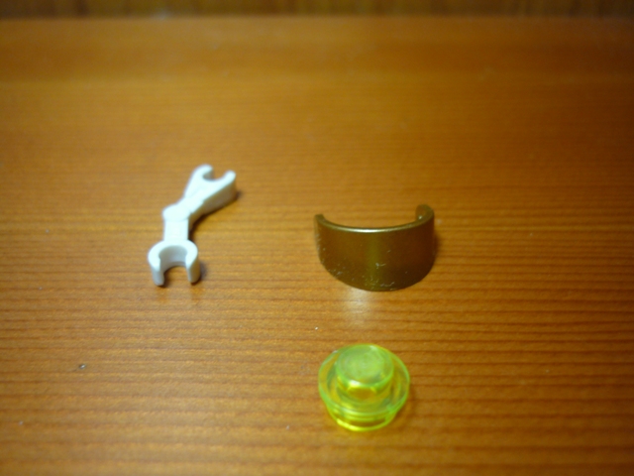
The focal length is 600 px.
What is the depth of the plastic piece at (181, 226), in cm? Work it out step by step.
Edges: (211, 166), (158, 286)
Physical size ~ 1.6 cm
Size in pixels = sqrt((211 - 158)**2 + (286 - 166)**2) = 131 px
Distance from the camera = focal length * physical size / size in pixels = 600 * 1.6 / 131 = 7.3 cm
